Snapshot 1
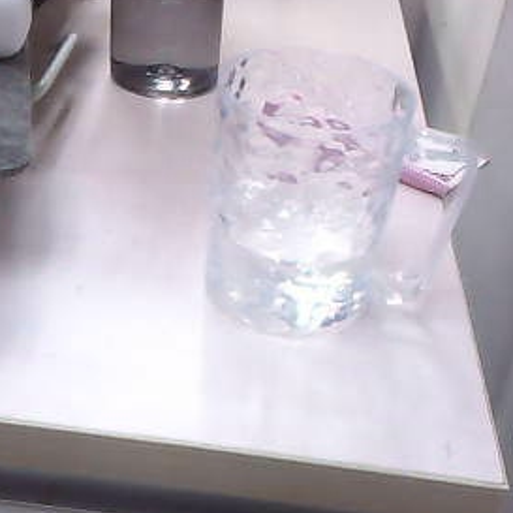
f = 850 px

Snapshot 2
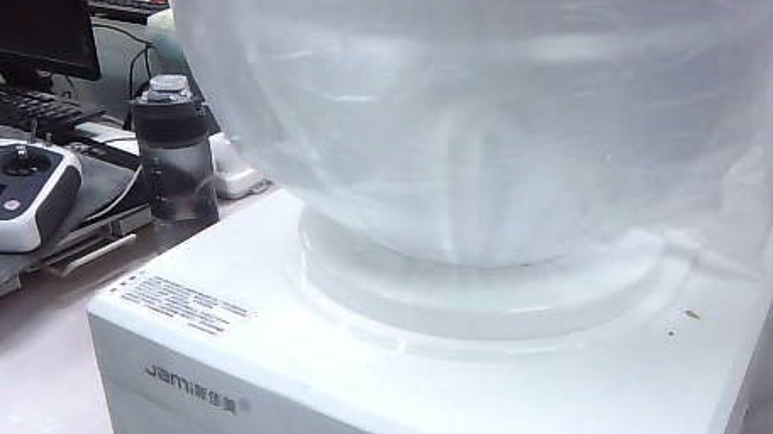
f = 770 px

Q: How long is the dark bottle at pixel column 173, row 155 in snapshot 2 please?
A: Around 0.146 m, longest side.
